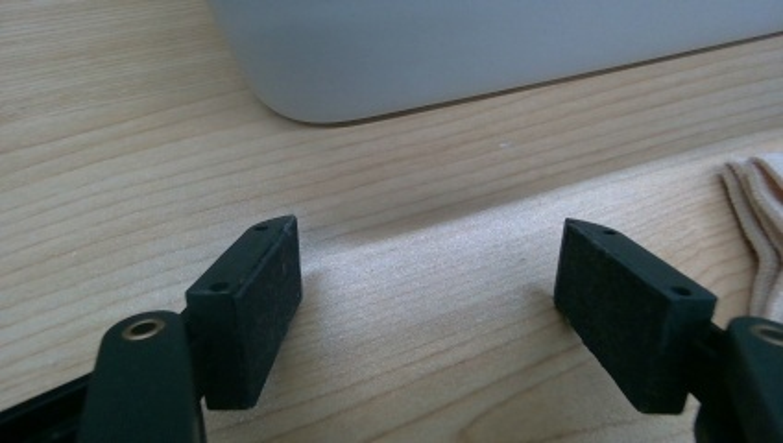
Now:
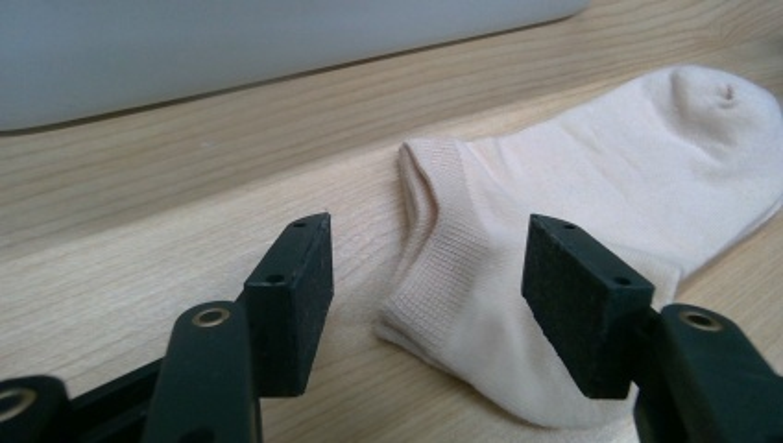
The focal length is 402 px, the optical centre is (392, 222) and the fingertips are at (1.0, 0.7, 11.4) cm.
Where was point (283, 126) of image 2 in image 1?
[579, 130]
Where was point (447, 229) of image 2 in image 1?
out of view
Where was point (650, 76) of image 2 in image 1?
out of view
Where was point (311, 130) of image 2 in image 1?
[609, 136]
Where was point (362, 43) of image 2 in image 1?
[665, 40]
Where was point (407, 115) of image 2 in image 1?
[715, 124]
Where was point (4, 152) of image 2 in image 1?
[328, 143]
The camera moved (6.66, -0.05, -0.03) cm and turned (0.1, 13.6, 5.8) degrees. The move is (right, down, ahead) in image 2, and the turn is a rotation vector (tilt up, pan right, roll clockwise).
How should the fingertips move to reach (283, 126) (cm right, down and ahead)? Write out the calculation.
Same point in image 1: (579, 130)
Lens distortion: small
Without the rotation = (579, 130) rotated by (-0.1, -13.6, -5.8) degrees = (464, 125)
Disparity in x = 464 − 283 = 181 px
Pixels from centre = 464 − 392 = 72 px
Depth = (focal length × move right − pixels from centre × move ahead) ÷ disparity = (402 × 6.66 − 72 × (-0.03)) ÷ 181 = (2677.32 − (-2.16)) ÷ 181 = 2679.48 ÷ 181 = 14.8 cm
Right of the camera = (x − centre x) × depth ÷ focal length = (283 − 392) × 14.8 ÷ 402 = -4.0 cm
Down from the camera = (y − centre y) × depth ÷ focal length = (126 − 222) × 14.8 ÷ 402 = -3.5 cm
From the fingertips = (right, down, depth) − fingertips = (-4.0, -3.5, 14.8) − (1.0, 0.7, 11.4) = (-5.0, -4.2, 3.4) cm
Between the fingers? no
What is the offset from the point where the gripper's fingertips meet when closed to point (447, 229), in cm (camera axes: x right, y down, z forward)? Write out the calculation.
Same point in image 1: out of view, so can't triangulate
Depth ≈ 12.0 cm
Right of the camera = (x − centre x) × depth ÷ focal length = (447 − 392) × 12.0 ÷ 402 = 1.6 cm
Down from the camera = (y − centre y) × depth ÷ focal length = (229 − 222) × 12.0 ÷ 402 = 0.2 cm
From the fingertips = (right, down, depth) − fingertips = (1.6, 0.2, 12.0) − (1.0, 0.7, 11.4) = (0.6, -0.5, 0.6) cm
Between the fingers? maybe
